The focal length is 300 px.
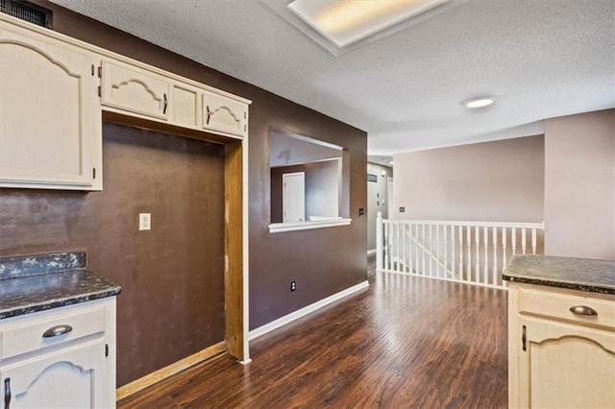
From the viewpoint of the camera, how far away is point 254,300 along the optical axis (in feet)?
9.03

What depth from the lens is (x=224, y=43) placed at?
6.57 ft

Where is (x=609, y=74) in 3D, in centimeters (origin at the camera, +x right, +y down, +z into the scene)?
(252, -109, 246)

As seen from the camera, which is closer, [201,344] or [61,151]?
[61,151]

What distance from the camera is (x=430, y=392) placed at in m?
1.97

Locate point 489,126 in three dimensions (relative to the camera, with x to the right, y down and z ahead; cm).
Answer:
(256, -110, 415)

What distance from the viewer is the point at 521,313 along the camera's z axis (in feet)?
4.92

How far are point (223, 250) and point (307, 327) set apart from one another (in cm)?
121

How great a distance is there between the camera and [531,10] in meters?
1.66

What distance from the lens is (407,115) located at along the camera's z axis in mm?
3678

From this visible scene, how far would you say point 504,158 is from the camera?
209 inches

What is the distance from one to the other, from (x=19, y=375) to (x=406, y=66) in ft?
9.31

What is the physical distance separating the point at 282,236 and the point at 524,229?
358 centimetres

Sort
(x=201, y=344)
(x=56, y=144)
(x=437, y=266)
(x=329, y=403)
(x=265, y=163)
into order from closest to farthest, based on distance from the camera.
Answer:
(x=56, y=144) < (x=329, y=403) < (x=201, y=344) < (x=265, y=163) < (x=437, y=266)

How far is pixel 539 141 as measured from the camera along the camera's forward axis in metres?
4.98

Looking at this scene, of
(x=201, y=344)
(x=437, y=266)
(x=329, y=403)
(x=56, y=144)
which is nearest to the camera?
(x=56, y=144)

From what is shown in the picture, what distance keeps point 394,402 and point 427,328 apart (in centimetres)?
127

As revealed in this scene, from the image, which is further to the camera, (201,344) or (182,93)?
(201,344)

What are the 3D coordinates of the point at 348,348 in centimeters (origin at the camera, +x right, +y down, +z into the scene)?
(36, 125, 257)

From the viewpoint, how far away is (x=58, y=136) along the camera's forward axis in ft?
4.82

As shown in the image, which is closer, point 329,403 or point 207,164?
point 329,403

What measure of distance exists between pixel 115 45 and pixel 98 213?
3.51 feet

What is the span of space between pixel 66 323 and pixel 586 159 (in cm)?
488
